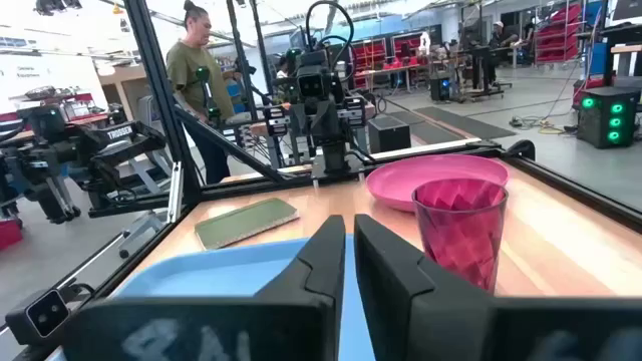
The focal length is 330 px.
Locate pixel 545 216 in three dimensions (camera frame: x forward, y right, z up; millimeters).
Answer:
(463, 327, -50)

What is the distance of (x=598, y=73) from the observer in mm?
2892

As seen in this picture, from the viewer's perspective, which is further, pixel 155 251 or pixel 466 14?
pixel 466 14

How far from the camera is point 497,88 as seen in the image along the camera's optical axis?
481.0cm

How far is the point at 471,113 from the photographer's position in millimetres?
4075

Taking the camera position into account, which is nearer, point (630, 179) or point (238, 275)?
point (238, 275)

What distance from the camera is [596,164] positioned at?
247.0 centimetres

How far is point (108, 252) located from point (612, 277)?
0.779 metres

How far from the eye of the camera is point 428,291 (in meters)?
0.062

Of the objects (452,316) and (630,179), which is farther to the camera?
(630,179)

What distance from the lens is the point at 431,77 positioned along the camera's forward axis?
4982 mm

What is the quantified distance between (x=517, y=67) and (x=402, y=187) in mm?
5863

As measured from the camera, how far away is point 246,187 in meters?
0.844

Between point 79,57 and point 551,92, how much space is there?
19.866ft

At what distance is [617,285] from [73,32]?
5.285 meters

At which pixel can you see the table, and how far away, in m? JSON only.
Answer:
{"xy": [341, 206], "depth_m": 0.636}

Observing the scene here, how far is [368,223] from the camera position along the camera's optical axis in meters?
0.105

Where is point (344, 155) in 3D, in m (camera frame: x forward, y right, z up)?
(0.777, 0.062, 0.061)
